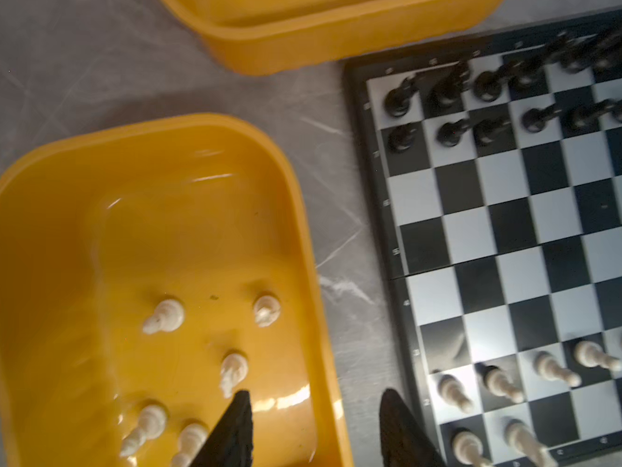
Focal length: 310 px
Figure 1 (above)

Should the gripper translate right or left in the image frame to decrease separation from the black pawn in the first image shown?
Right.

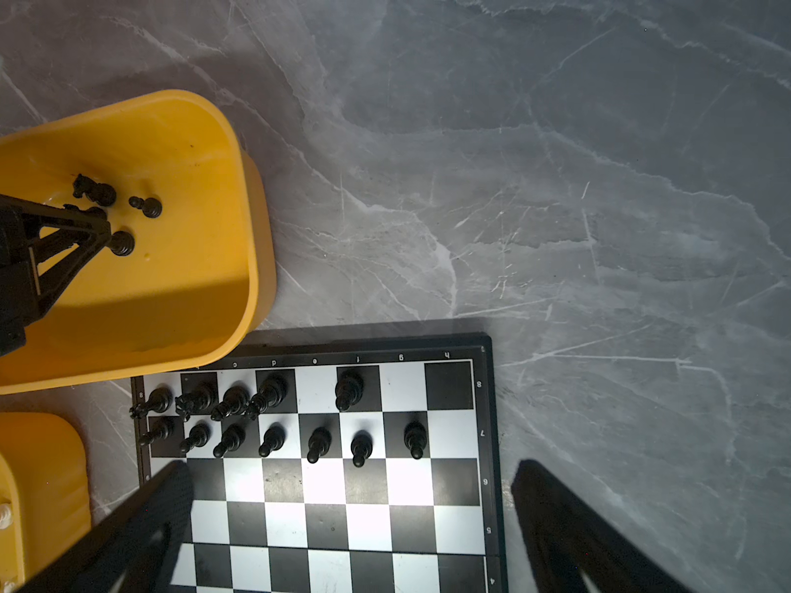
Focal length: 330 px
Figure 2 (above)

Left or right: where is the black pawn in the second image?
Left.

